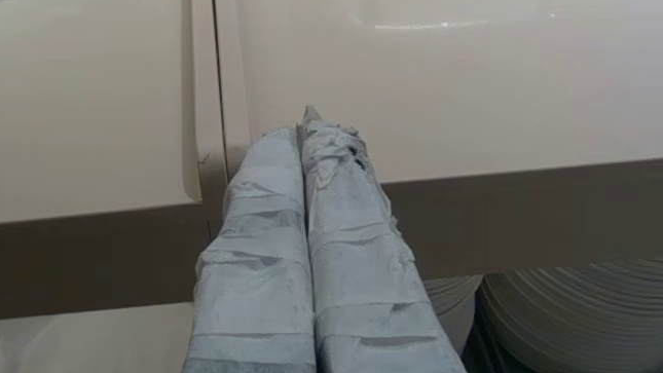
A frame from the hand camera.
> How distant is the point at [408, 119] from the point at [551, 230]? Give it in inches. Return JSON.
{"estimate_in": 4.0}
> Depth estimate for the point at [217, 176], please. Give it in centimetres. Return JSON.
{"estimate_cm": 32.3}
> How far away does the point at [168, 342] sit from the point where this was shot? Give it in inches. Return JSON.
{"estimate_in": 28.6}
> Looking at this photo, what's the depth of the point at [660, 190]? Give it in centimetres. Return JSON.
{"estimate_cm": 38.2}
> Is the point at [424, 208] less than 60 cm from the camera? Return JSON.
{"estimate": true}
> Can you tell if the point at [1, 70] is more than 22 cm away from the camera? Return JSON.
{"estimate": true}
